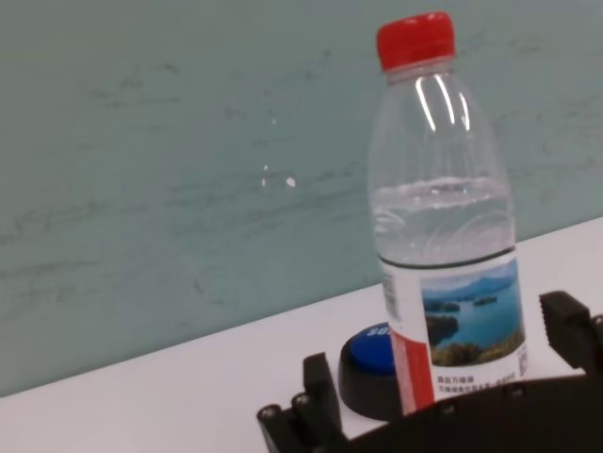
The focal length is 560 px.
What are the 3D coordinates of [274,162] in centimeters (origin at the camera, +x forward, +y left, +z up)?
(52.3, 3.2, 6.9)

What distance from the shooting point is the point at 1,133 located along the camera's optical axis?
1.440ft

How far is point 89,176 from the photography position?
468 mm

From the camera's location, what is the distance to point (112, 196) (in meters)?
0.48

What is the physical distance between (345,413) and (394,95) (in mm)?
215

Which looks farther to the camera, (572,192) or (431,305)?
(572,192)

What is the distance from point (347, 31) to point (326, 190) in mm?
146

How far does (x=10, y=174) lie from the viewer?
0.45 metres

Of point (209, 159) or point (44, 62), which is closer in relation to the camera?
point (44, 62)

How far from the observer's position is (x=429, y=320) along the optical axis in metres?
0.24

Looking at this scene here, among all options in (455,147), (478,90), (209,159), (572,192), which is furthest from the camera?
(572,192)

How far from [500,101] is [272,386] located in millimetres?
388

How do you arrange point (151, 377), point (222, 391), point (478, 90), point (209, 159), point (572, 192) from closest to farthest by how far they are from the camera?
1. point (222, 391)
2. point (151, 377)
3. point (209, 159)
4. point (478, 90)
5. point (572, 192)

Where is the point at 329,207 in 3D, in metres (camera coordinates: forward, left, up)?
(0.552, -0.020, 0.029)

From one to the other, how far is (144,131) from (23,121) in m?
0.09

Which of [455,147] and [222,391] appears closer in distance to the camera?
[455,147]

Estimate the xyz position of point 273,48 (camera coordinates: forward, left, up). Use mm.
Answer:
(502, 31, 166)

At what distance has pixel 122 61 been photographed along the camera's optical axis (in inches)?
18.11

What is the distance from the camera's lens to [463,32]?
1.867 feet

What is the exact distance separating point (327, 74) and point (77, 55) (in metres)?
0.21

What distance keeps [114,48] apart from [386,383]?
13.09 inches

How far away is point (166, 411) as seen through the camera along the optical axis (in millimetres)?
411

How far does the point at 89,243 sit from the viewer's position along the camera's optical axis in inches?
18.83
